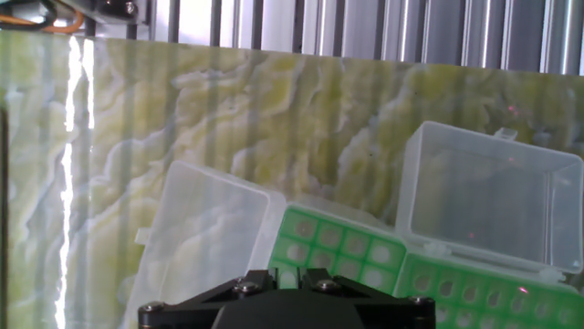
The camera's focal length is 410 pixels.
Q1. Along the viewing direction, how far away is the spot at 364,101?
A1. 40.3 cm.

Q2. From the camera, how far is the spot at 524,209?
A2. 40.4 cm.

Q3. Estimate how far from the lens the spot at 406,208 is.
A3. 40.6 cm.

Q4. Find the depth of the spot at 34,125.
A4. 39.8 cm.

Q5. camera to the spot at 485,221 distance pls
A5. 40.6 cm.

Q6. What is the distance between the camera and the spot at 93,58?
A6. 39.6 cm.

